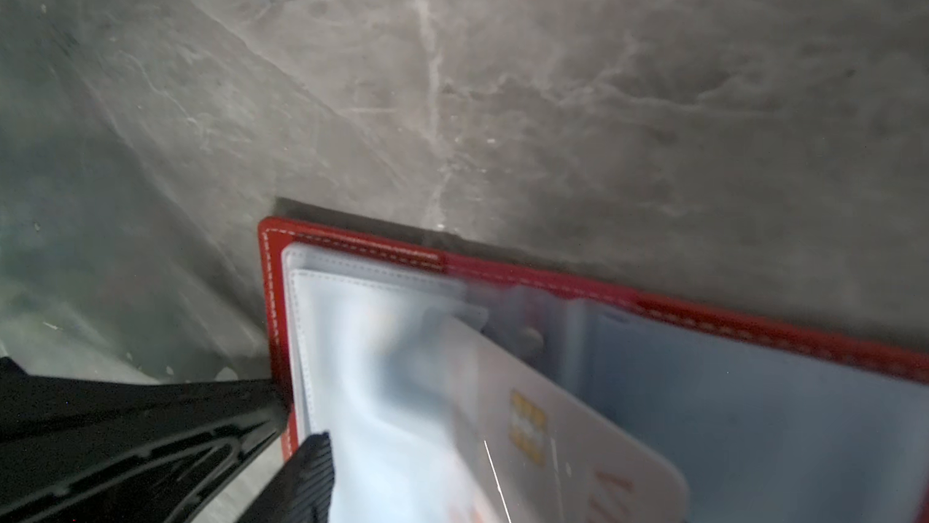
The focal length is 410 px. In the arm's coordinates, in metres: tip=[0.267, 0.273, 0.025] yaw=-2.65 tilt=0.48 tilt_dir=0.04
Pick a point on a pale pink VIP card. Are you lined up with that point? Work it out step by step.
Pale pink VIP card: pixel (623, 501)
Where the gripper would land: (462, 432)
Error right in the image ≈ 0.036 m
Error up in the image ≈ 0.022 m, after correcting for the viewing angle (in raw pixels, the point is below the landing spot)
Image right, in the arm's axes = (cos(yaw), sin(yaw)) = (cos(-2.65), sin(-2.65)) = (-0.882, -0.472)
Image up, in the arm's axes = (-sin(yaw), cos(yaw)) = (0.472, -0.882)
Move = error right × image right + error up × image up = 0.036 × (-0.882, -0.472) + 0.022 × (0.472, -0.882) = (-0.021, -0.036) m
Target = tip + move = (0.267, 0.273) + (-0.021, -0.036) = (0.246, 0.237) m
Distance to move = √((-0.021)² + (-0.036)²) = 0.042 m
Lined up (within 0.02 m)? 0.042 ≥ 0.02, so no
